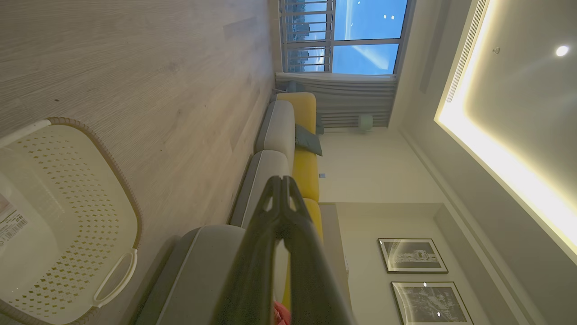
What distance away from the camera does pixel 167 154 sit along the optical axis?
819mm

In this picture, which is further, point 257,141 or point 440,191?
point 440,191

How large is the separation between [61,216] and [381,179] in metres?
3.162

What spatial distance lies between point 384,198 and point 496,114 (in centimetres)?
170.1

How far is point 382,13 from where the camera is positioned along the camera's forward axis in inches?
137.75

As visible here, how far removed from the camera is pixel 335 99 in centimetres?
398.7

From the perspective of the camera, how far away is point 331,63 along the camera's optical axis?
13.094ft

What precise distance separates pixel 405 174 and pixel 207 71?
2958 millimetres

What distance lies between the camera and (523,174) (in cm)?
220.4

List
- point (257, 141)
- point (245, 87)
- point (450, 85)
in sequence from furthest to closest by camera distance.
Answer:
point (450, 85) > point (257, 141) > point (245, 87)

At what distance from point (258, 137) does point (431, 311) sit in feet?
7.984

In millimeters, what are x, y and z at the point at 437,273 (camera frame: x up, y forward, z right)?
(-1258, 2288, 1629)

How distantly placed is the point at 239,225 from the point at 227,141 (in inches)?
21.28

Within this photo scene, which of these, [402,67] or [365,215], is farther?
[402,67]

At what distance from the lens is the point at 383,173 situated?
123.73 inches

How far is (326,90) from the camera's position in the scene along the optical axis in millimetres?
3919

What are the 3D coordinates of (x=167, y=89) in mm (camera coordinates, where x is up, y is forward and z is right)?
(251, 817, -445)

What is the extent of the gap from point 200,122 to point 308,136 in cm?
221.8

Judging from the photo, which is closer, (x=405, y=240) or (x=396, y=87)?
(x=405, y=240)

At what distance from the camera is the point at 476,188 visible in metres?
2.551

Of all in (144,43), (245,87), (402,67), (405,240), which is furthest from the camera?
(402,67)

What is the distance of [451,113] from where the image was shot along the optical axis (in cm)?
316.7

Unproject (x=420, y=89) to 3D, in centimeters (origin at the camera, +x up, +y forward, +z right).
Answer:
(113.6, 366.1, 227.9)
